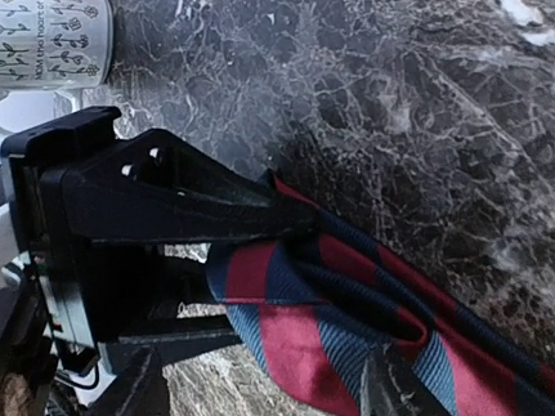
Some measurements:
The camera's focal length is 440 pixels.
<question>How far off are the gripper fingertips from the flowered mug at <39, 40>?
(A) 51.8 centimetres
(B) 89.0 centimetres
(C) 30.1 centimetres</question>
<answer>C</answer>
